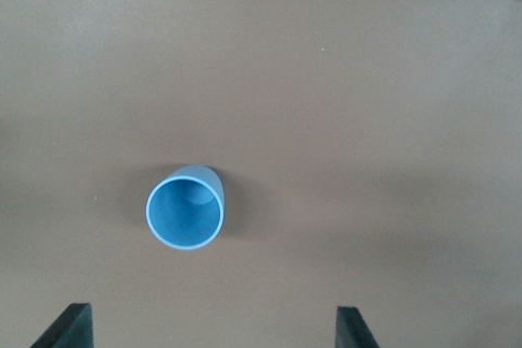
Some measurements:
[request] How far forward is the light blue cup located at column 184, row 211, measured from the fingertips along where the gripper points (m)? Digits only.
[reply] 0.341
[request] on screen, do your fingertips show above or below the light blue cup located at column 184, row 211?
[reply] below
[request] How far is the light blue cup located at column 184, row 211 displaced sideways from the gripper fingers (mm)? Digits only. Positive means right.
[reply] -60
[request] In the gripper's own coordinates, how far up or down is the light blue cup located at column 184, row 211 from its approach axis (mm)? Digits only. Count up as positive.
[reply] -36
